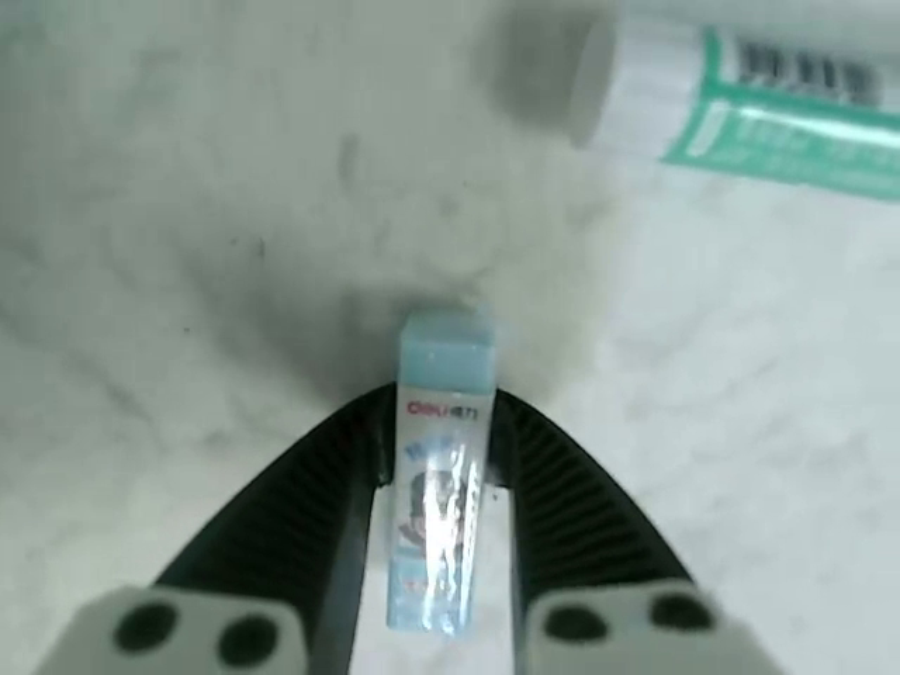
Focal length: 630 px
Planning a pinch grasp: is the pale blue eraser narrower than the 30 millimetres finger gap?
yep

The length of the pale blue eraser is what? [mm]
65 millimetres

